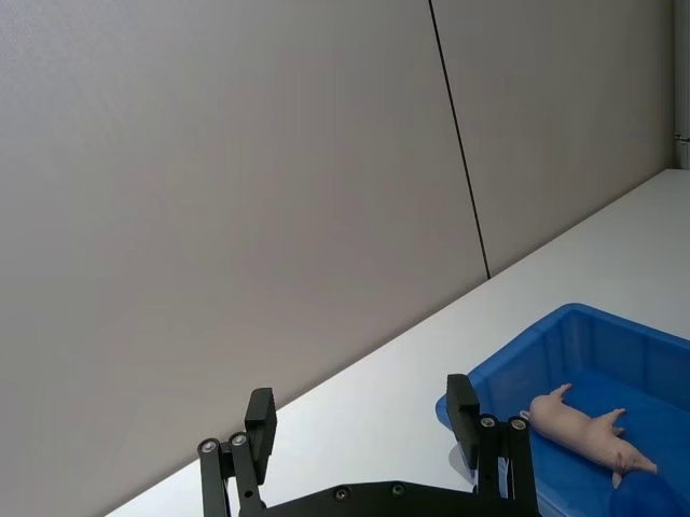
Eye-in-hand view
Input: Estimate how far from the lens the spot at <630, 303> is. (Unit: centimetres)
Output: 46.8
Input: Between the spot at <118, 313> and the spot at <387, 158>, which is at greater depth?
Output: spot at <387, 158>
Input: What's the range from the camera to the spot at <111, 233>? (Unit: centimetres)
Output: 38.0
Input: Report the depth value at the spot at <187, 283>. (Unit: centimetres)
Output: 42.0
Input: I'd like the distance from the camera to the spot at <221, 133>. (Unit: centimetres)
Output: 40.3
